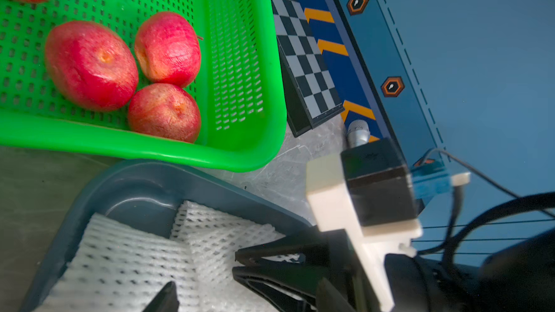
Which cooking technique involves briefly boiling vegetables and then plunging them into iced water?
Blanching

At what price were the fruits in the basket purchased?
Cannot tell from the photo

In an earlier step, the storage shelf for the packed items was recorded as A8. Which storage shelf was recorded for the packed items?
Shelf A8

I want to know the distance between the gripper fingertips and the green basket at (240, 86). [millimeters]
The fingertips are 201 mm from the green basket at (240, 86).

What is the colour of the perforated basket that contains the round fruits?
Bright green

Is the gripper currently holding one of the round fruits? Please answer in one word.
No

